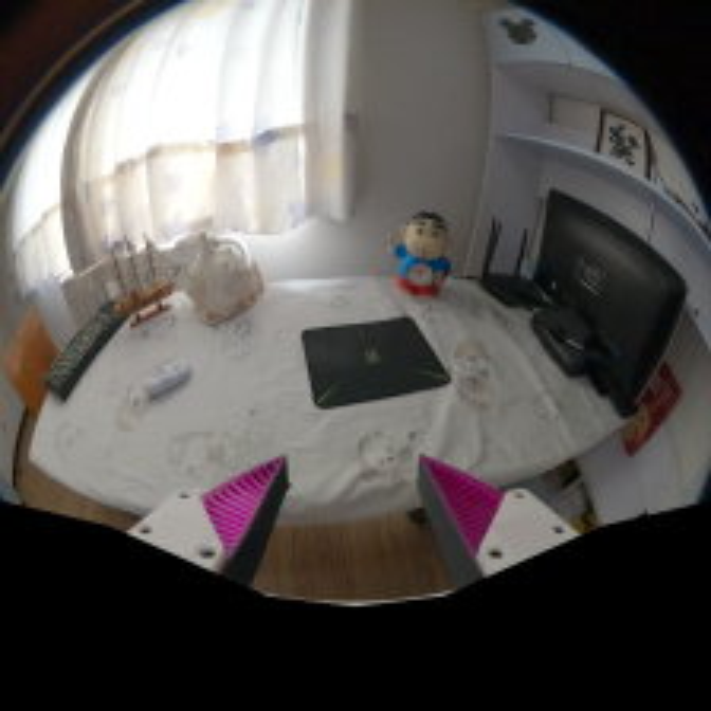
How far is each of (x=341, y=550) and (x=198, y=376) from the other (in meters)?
0.870

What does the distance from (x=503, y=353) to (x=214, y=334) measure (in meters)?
0.640

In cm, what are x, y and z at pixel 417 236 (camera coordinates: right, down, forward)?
(14.4, -27.5, 59.8)

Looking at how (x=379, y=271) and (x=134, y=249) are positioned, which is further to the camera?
(x=379, y=271)

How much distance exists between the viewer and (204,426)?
382 millimetres

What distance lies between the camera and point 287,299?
66.3 cm

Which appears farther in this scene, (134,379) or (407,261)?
(407,261)

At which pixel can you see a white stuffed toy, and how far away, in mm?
(217, 280), 539 mm

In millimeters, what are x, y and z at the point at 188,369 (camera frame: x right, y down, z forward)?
(-314, 29, 454)

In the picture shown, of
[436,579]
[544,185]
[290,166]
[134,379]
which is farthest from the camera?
[436,579]

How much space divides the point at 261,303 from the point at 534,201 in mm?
1074

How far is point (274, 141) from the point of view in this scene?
0.544 metres

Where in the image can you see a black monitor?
(611,280)

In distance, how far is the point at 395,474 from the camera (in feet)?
1.172

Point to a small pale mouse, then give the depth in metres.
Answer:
(166, 382), 0.413 metres

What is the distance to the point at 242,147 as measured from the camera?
565 mm

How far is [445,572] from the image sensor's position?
803 millimetres

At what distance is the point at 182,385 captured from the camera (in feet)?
1.428

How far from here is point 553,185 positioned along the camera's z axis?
0.670m

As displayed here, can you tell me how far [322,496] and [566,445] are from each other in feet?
1.458

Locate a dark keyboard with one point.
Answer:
(90, 344)
